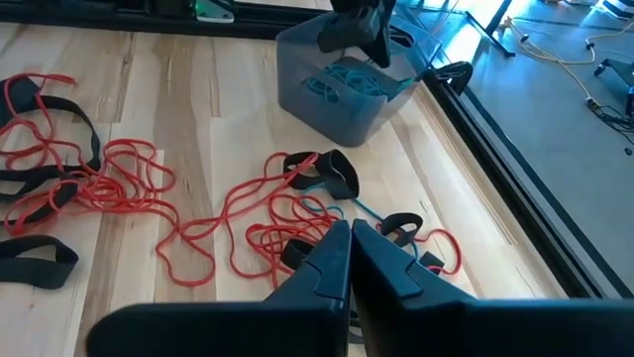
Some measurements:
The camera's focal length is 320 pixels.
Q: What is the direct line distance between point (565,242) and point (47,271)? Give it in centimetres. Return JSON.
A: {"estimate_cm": 45.1}
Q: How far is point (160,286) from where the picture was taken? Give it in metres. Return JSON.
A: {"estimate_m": 0.238}
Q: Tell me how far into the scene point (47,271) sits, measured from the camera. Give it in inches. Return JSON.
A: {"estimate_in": 8.6}
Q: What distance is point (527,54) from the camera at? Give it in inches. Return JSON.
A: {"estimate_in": 112.3}
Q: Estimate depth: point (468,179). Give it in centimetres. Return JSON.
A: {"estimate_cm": 37.9}
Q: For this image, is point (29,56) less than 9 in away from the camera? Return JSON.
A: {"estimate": false}
